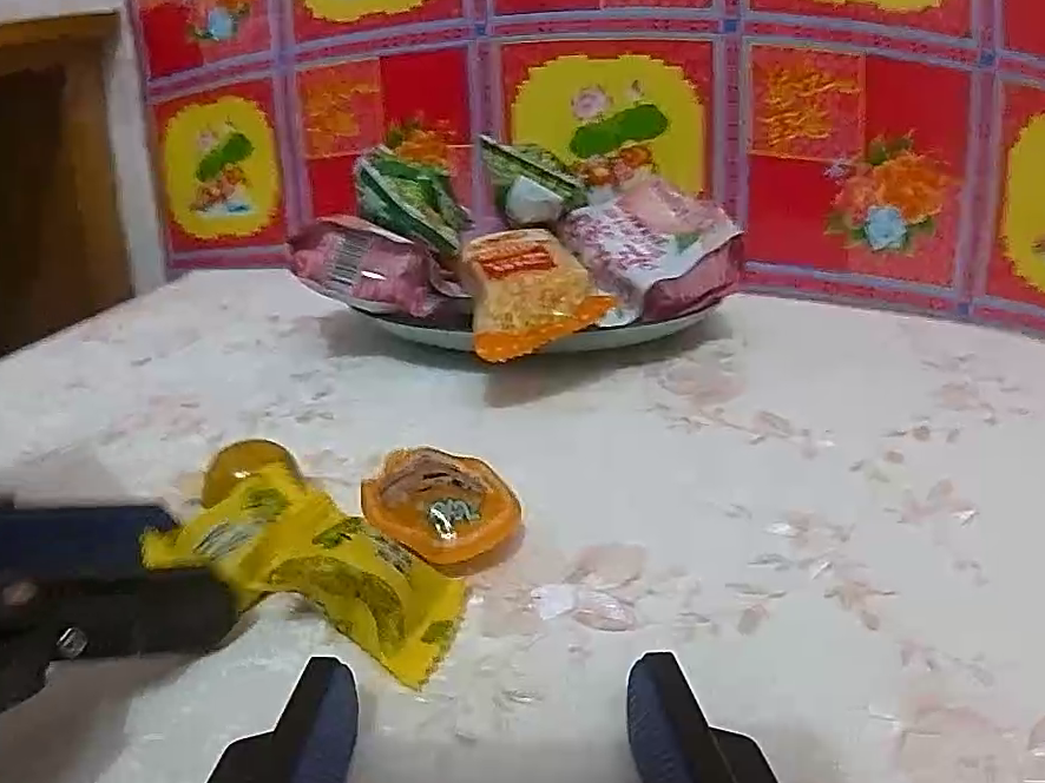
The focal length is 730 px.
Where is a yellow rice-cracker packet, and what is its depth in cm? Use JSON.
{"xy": [365, 580], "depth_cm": 14.3}
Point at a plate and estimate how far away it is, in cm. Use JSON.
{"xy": [436, 335], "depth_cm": 27.5}
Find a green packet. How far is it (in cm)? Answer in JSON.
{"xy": [405, 197], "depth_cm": 28.4}
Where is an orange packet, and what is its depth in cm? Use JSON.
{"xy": [528, 288], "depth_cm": 24.4}
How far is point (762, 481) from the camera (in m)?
0.200
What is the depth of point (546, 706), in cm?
13.2
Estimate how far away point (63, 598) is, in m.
0.114
